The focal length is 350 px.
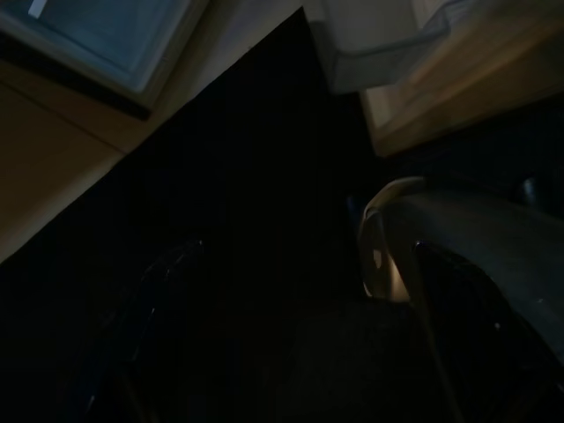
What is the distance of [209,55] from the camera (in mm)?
630

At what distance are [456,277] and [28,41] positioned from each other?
41.9 centimetres

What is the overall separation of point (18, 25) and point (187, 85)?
1.067ft

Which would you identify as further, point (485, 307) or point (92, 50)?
point (92, 50)

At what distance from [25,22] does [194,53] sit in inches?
12.87

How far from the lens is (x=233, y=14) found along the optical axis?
625 millimetres

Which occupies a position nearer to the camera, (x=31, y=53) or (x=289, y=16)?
(x=31, y=53)

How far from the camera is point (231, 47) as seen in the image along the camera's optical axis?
0.63 metres

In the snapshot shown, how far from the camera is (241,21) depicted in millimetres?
625

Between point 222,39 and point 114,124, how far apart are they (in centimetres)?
24.9

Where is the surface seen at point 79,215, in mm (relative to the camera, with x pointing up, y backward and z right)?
(-6, -643, -380)

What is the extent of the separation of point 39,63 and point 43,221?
389mm

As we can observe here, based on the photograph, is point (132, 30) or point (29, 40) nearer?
point (29, 40)

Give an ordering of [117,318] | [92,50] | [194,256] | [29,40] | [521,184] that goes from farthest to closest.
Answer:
[521,184] → [92,50] → [29,40] → [194,256] → [117,318]

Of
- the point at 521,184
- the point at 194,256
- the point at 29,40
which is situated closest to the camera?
the point at 194,256

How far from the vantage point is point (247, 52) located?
626 millimetres

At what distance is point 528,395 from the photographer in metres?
0.06

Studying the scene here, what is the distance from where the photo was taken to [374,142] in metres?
0.60

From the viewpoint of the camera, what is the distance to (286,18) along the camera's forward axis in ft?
2.04

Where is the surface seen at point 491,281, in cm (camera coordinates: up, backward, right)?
(-1.6, -8.0, 4.8)

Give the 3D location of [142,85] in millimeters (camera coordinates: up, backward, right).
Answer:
(204, -555, -227)

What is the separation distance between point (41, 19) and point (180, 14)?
9.53 inches

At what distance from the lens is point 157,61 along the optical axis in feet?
1.84
